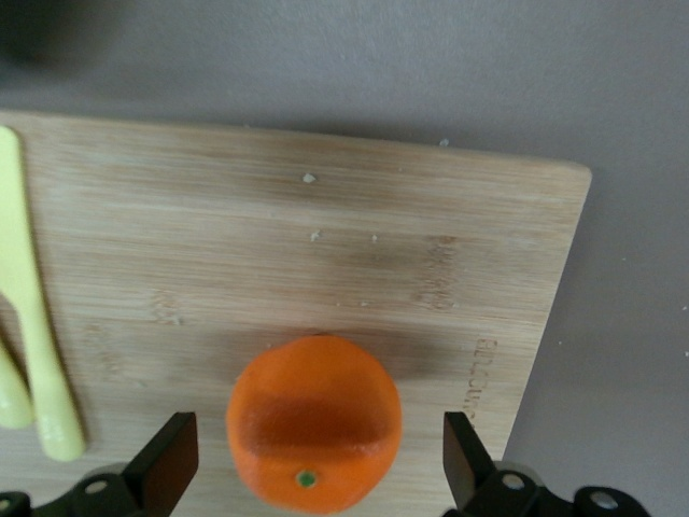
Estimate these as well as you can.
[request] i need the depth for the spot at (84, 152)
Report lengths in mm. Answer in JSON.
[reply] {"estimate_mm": 165}
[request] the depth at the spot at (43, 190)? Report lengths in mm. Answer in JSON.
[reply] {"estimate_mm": 171}
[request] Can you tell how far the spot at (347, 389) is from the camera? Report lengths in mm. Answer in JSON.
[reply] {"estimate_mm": 162}
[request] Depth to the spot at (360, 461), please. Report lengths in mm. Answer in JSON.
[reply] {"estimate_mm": 157}
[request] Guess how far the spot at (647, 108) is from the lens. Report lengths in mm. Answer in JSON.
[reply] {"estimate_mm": 167}
